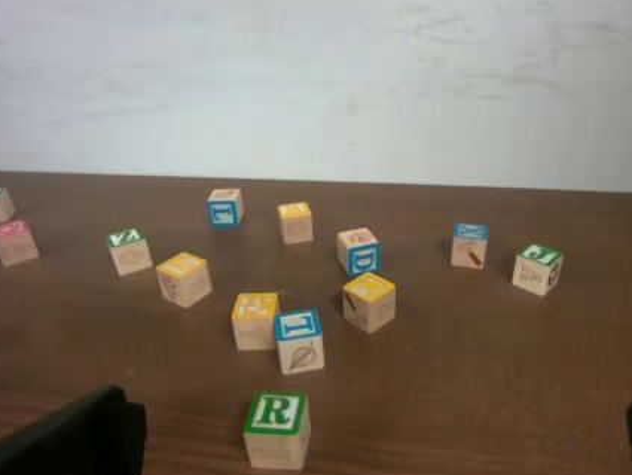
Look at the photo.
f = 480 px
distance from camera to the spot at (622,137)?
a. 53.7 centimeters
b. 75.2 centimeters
a. 53.7 centimeters
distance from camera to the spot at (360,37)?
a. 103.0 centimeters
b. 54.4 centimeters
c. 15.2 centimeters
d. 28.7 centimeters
b. 54.4 centimeters
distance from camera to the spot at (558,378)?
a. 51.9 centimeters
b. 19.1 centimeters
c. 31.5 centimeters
c. 31.5 centimeters
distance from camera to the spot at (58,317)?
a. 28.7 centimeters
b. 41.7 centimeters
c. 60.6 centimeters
b. 41.7 centimeters
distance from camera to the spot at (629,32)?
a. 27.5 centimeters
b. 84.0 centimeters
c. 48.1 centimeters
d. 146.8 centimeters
c. 48.1 centimeters
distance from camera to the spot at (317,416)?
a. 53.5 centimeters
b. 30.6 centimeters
b. 30.6 centimeters
